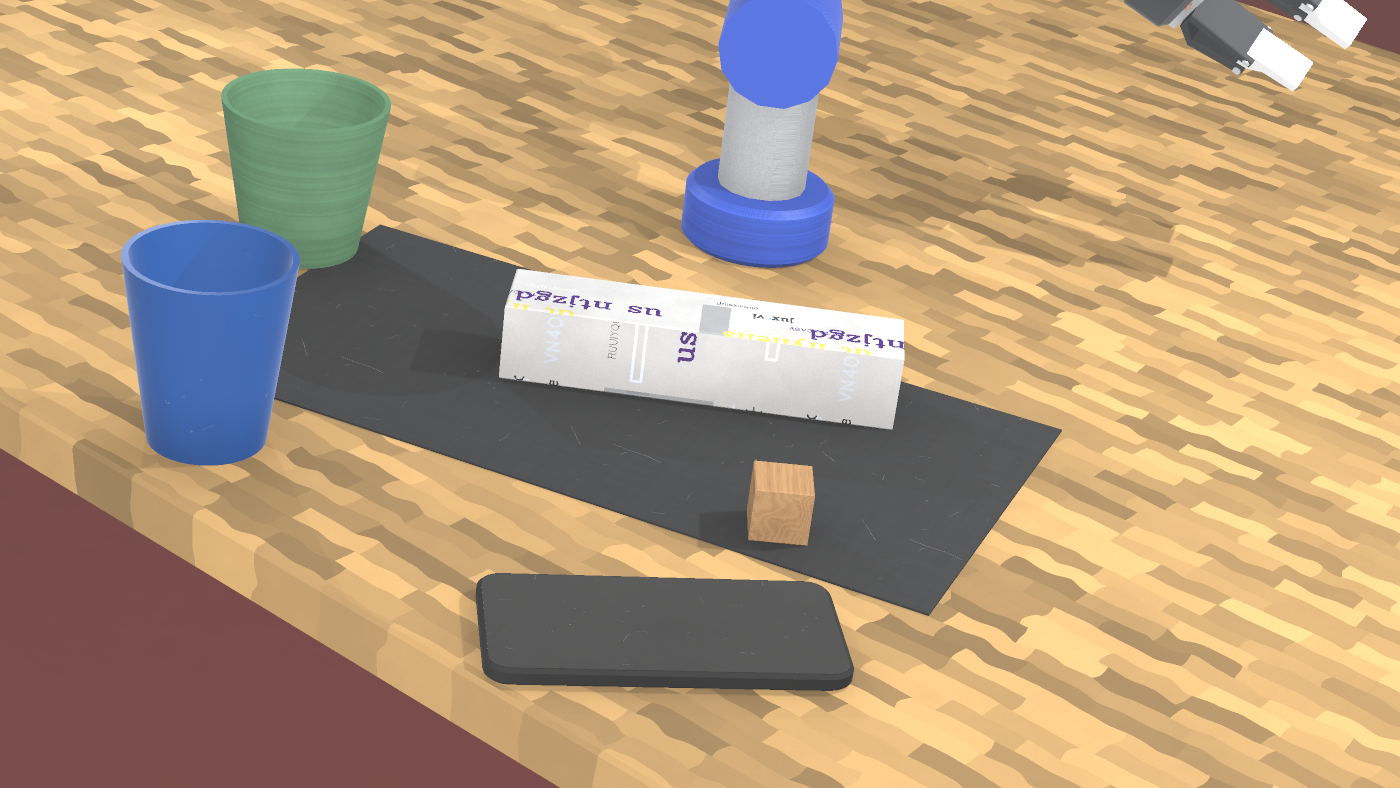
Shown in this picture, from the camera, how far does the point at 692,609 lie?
1.061m

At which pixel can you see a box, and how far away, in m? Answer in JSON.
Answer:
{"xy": [702, 349], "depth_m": 1.227}

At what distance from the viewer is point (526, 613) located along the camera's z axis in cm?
104.4

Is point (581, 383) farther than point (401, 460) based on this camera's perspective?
Yes

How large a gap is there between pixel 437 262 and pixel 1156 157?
521mm

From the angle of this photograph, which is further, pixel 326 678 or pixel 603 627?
pixel 326 678

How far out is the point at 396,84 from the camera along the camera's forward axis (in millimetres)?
1581

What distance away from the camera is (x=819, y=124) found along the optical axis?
160.4 centimetres

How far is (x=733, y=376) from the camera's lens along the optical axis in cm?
123.3

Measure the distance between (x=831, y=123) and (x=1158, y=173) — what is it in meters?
0.212

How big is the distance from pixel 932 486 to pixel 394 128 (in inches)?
19.03

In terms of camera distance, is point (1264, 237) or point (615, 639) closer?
point (615, 639)

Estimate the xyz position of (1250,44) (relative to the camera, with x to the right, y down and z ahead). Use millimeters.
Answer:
(306, -194, 1383)

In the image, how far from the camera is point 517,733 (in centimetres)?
100.5

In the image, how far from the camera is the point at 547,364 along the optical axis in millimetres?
1237

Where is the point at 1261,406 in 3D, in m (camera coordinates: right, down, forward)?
(0.296, 0.007, 1.315)

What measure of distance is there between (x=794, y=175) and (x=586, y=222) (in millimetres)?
124

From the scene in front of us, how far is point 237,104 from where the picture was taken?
1.327 metres
